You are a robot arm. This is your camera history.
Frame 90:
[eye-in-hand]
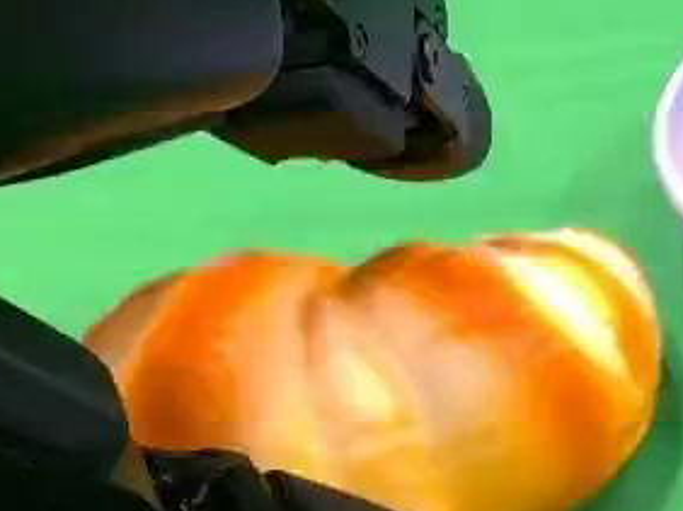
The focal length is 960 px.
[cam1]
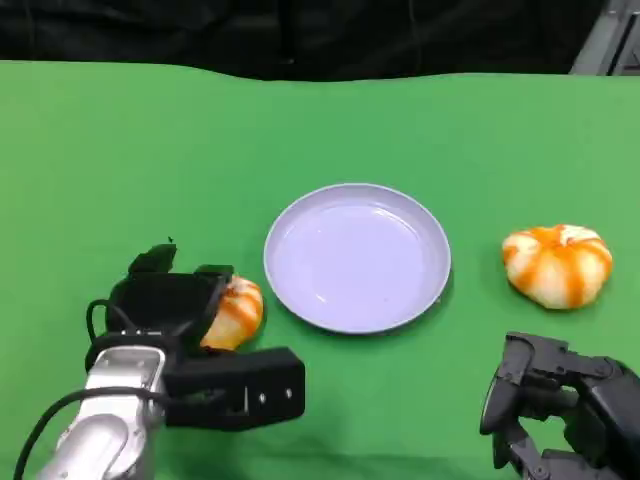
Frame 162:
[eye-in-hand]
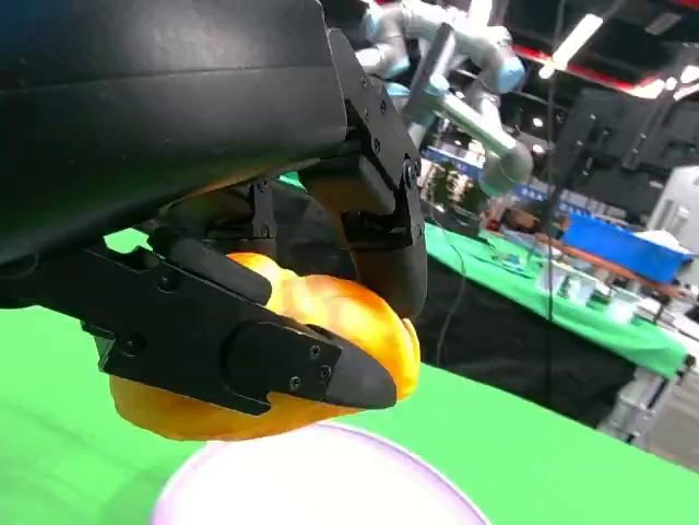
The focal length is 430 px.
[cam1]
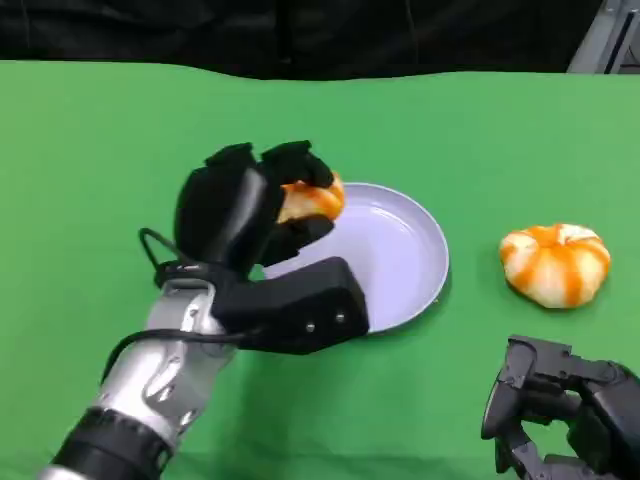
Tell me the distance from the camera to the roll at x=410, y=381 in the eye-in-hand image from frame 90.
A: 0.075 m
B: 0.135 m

B

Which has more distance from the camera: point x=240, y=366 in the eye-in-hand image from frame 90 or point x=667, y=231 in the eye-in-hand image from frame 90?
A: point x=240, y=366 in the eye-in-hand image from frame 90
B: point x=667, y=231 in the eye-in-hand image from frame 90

B

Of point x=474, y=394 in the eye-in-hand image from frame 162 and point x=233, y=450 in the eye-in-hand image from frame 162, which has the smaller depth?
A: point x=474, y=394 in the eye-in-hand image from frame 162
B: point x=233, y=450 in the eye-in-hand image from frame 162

B

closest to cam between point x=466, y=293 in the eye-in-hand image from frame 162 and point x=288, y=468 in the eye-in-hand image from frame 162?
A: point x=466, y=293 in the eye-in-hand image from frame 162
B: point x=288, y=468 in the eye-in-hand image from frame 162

B

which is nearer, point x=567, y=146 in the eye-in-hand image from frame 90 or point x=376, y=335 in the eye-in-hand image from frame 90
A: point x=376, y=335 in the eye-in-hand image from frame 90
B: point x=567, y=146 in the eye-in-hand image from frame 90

A

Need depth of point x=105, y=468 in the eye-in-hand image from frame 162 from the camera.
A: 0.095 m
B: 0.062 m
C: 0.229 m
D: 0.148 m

C

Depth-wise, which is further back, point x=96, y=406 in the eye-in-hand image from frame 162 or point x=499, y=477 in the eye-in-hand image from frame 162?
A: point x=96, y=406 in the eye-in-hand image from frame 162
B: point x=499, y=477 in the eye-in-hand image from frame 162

B

